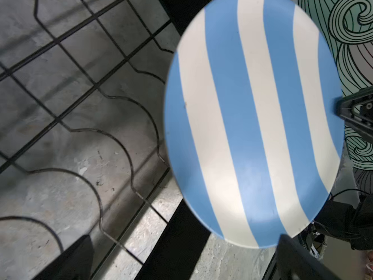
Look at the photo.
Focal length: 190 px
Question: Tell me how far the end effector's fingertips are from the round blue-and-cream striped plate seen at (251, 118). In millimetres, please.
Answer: 101mm

